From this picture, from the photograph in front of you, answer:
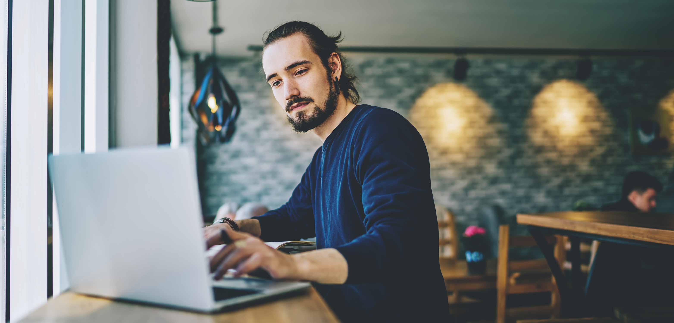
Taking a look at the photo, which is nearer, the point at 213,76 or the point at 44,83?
the point at 44,83

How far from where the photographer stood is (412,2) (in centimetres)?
334

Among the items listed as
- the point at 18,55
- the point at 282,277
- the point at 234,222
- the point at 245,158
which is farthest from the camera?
the point at 245,158

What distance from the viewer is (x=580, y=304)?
2100 mm

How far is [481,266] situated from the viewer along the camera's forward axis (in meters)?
2.59

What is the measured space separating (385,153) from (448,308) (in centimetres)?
41

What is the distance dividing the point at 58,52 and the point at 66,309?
74 cm

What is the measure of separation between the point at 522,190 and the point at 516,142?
57 centimetres

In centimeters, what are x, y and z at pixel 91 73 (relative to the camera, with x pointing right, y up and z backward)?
(-66, 24, -115)

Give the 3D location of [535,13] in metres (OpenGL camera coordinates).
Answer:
(1.68, 1.26, -3.62)

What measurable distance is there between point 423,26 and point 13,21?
3.45 meters

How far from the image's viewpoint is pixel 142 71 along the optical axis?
3.78ft

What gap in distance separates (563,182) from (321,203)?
4681 mm

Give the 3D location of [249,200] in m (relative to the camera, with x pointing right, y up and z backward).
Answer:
(-0.91, -0.41, -4.46)

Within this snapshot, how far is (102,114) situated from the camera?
114 centimetres

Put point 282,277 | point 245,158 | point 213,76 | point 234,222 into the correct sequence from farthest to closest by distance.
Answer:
point 245,158 → point 213,76 → point 234,222 → point 282,277

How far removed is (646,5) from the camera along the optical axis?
138 inches

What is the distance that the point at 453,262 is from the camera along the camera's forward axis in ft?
9.61

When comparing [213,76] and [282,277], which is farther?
[213,76]

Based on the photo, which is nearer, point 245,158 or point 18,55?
point 18,55

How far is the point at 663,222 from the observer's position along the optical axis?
1.52 meters

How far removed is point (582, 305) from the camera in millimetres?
2107

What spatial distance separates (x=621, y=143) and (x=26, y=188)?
5.86m
